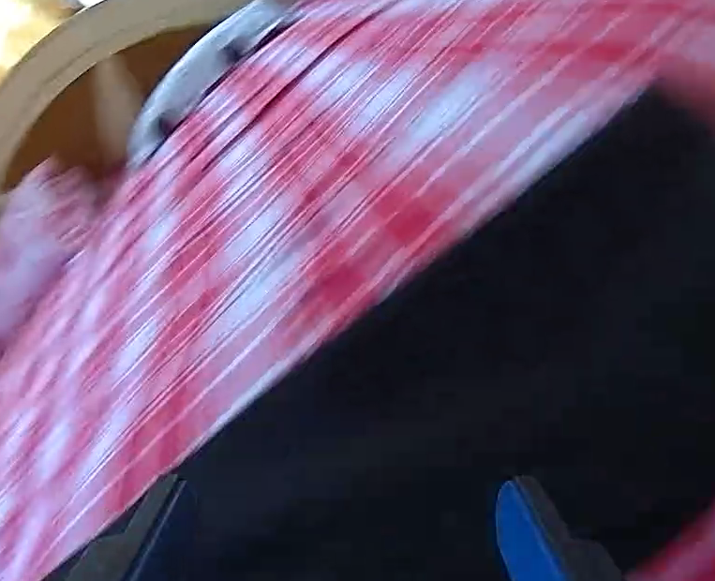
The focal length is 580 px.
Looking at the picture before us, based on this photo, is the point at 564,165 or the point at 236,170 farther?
the point at 236,170

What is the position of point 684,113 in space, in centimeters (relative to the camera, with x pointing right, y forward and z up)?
(13.4, 20.2, 7.5)

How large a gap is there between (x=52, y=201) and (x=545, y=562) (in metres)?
1.580

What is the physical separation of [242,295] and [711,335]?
0.358 metres

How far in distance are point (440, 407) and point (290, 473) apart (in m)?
0.070

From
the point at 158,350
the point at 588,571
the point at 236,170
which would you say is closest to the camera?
the point at 588,571

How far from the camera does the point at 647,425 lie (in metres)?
0.155

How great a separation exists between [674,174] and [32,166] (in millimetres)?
1930

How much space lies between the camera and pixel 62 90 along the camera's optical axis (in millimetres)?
1592

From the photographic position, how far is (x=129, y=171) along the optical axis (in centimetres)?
158.7

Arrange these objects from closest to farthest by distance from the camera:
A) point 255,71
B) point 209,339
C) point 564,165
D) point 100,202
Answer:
point 564,165 → point 209,339 → point 255,71 → point 100,202

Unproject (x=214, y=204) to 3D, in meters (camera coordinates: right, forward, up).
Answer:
(-0.181, 0.712, 0.110)

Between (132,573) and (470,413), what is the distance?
13.7 centimetres

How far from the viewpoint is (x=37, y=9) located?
4.900 ft

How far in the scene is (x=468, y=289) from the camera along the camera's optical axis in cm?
22.1

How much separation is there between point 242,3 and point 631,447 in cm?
181.2

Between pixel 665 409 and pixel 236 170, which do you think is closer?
pixel 665 409

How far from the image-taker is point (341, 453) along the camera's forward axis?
21.6cm

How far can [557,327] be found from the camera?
0.190 metres

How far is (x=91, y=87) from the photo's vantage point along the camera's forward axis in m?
1.621

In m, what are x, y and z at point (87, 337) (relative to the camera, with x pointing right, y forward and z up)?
(-0.395, 0.777, -0.065)

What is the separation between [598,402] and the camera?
167 millimetres

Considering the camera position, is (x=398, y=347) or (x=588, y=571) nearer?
(x=588, y=571)
